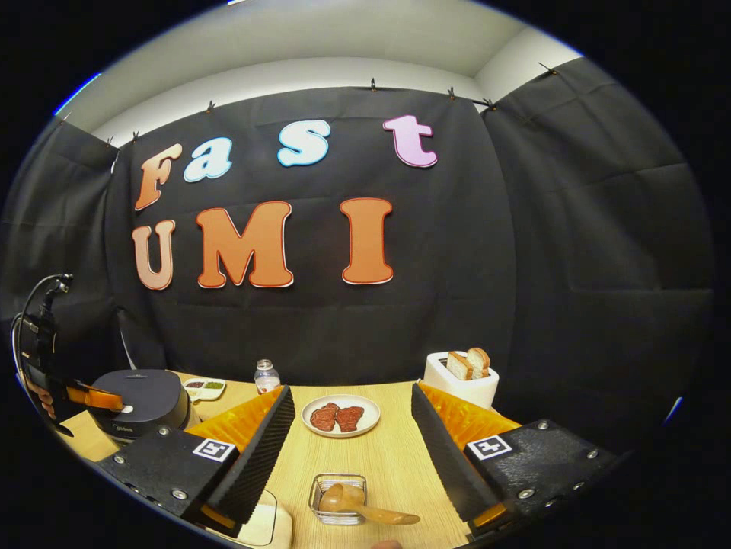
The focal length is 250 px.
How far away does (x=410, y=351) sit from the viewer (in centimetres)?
78.6

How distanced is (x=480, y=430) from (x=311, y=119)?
102.4cm

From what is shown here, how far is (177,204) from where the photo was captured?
70.1cm

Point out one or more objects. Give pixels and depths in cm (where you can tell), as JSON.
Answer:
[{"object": "small divided dish", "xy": [204, 387], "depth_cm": 58.4}, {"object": "cooker", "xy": [143, 396]}, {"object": "holder", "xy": [323, 514]}]

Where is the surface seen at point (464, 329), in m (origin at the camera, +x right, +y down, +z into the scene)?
(0.350, 0.216, 0.787)

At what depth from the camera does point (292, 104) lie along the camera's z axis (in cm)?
72.8

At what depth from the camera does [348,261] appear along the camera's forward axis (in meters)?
0.761

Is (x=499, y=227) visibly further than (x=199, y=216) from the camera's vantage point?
Yes

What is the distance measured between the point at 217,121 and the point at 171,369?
1.297 meters

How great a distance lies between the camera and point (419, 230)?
0.774 metres

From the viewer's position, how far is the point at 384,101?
2.470 feet

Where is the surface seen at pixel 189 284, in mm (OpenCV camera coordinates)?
(-631, 36, 716)

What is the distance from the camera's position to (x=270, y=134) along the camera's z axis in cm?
72.3

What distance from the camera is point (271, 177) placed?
2.372 feet

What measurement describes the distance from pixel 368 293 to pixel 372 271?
0.080m

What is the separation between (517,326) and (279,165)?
3.447ft
